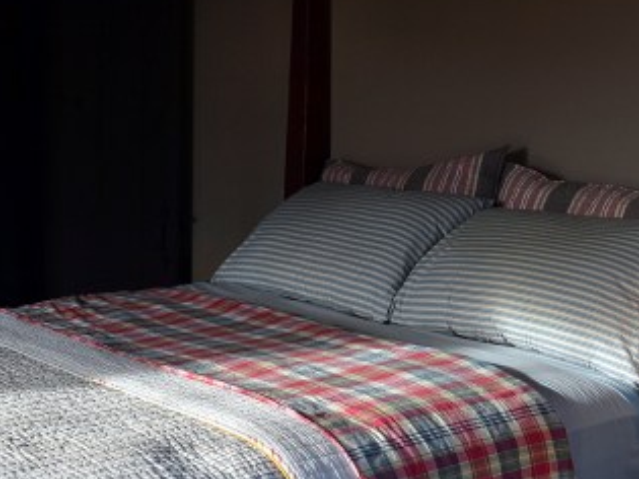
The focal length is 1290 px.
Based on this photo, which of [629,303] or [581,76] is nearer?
[629,303]

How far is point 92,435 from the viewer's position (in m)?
2.01

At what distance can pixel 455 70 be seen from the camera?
3425 millimetres

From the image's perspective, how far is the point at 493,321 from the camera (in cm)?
272

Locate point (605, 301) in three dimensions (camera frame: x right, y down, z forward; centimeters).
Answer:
(57, 12, 258)

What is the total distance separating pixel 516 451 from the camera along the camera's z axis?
222 cm

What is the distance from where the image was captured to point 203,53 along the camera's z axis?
424cm

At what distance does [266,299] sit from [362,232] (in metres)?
0.29

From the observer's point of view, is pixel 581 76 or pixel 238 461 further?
pixel 581 76

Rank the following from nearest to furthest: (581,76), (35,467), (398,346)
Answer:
(35,467) → (398,346) → (581,76)

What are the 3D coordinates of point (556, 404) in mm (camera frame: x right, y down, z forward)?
(437, 305, 2374)

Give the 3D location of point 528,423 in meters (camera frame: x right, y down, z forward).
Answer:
(0.37, 0.32, 2.27)

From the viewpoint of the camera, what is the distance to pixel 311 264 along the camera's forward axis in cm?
317

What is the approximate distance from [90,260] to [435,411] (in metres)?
2.78

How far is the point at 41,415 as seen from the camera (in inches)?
83.6

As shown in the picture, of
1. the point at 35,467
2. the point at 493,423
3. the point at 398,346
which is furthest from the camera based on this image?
the point at 398,346

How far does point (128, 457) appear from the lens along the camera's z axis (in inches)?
74.7

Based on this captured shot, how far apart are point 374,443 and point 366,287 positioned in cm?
98

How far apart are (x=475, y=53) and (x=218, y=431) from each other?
1628mm

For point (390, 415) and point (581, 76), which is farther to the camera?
point (581, 76)

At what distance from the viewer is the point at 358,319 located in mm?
2995

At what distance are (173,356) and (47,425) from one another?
0.53 m

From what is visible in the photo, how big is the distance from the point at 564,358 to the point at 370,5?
1.43 m
